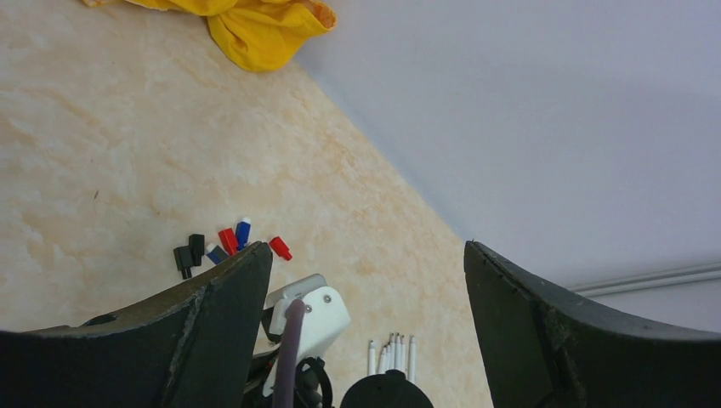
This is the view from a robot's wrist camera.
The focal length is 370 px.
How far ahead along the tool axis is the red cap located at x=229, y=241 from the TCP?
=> Approx. 15.3 cm.
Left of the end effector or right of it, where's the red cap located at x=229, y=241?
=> I'd say left.
